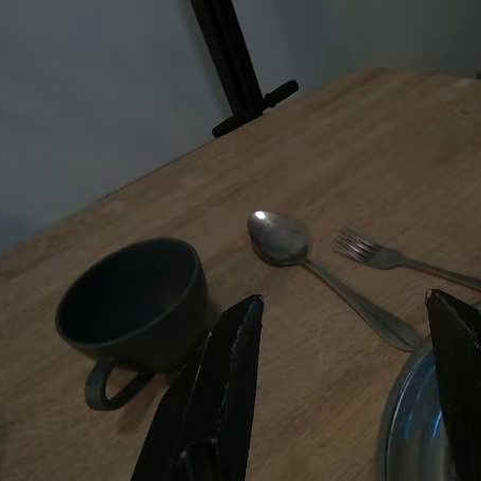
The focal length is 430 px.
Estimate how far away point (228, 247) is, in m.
0.38
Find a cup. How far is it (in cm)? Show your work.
Location: (132, 334)
Edges: (82, 352), (203, 272)
Apparent size = √((203 − 82)² + (352 − 272)²) = 145 px
Physical size ≈ 8.0 cm
Depth = focal length × physical size / apparent size = 430 × 8.0 / 145 = 23.7 cm
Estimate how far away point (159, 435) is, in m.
0.07
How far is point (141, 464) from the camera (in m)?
0.06
